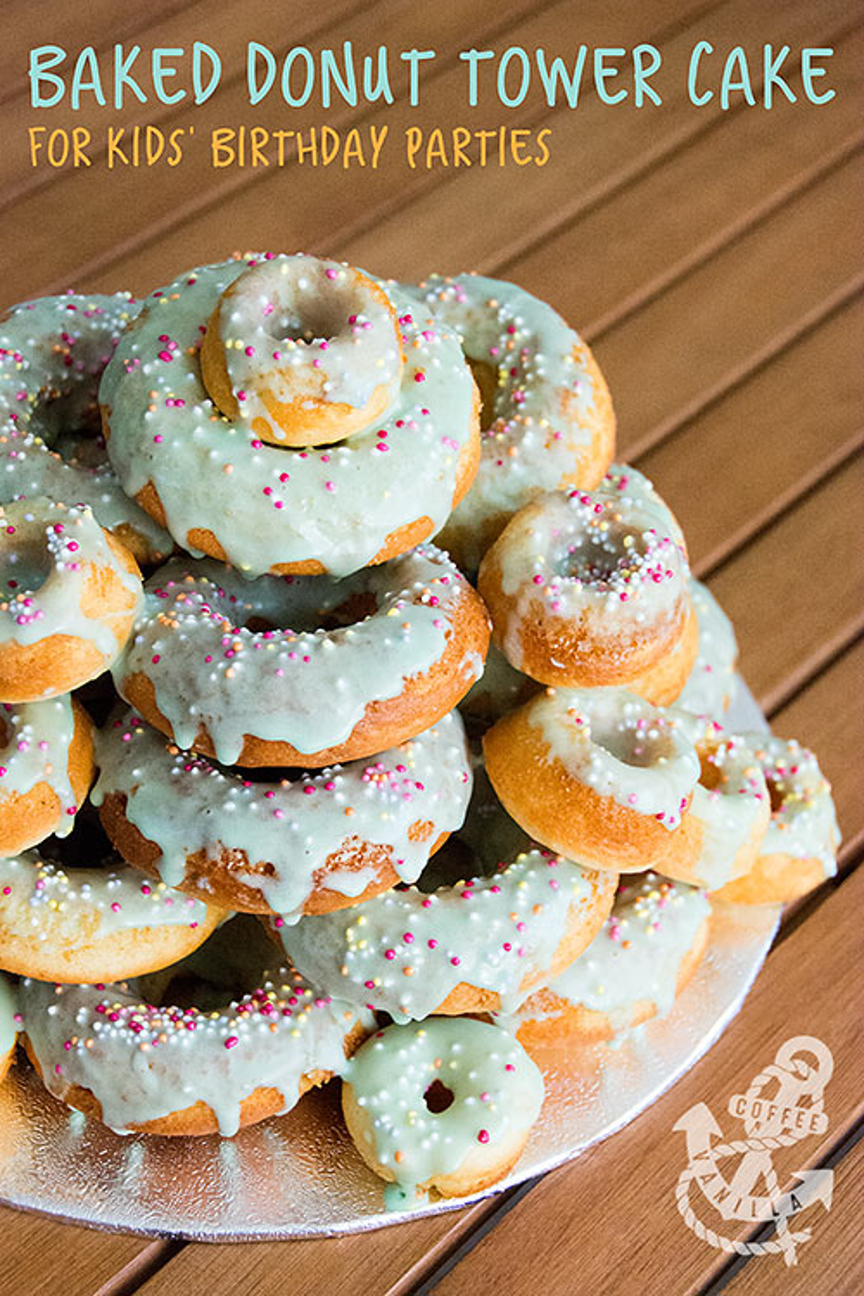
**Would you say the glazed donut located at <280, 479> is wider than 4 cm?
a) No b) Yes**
b)

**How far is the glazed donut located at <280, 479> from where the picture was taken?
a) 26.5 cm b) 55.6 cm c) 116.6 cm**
b)

